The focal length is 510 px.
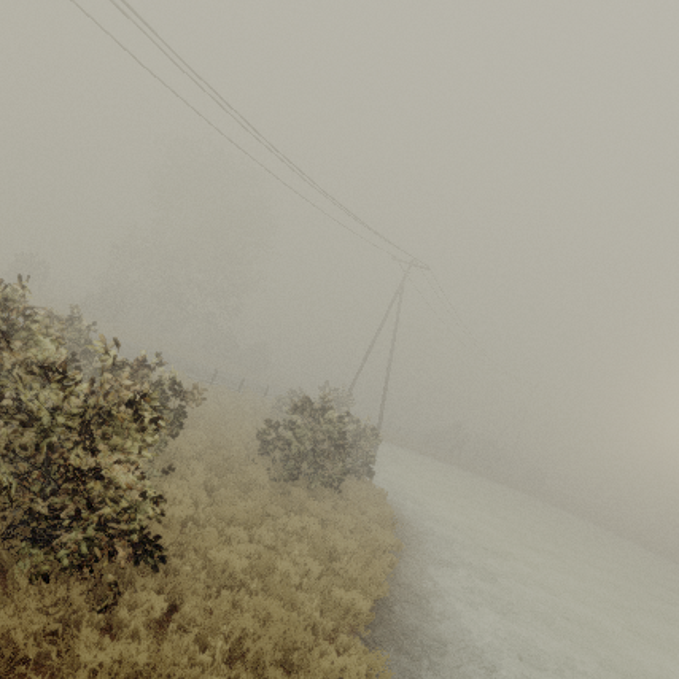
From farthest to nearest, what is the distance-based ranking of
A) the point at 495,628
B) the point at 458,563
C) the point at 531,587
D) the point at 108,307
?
the point at 108,307 → the point at 531,587 → the point at 458,563 → the point at 495,628

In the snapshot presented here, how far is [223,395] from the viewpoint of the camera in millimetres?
25868

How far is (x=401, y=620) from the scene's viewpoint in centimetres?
926

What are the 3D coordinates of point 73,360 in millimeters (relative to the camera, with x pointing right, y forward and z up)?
(-4985, 9257, -429)

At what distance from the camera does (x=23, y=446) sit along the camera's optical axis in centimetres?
481

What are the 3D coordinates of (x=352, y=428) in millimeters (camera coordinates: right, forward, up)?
(460, 19804, -3615)

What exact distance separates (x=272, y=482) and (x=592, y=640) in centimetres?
985

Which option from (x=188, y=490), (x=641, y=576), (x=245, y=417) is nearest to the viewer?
(x=188, y=490)

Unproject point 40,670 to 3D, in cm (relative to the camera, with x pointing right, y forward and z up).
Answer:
(-299, 456, -331)

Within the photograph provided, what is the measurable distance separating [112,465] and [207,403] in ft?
56.9

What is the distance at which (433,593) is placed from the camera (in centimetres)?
1151

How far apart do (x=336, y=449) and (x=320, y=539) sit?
13.8ft

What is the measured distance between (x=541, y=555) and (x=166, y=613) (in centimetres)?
2135

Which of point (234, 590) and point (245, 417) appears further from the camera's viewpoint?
point (245, 417)

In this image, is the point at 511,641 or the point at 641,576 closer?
the point at 511,641

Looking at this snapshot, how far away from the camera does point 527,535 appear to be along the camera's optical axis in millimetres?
27143

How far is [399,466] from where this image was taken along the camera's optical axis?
31.9 metres

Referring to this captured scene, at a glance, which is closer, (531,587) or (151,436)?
(151,436)

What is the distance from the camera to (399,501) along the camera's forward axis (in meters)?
20.5
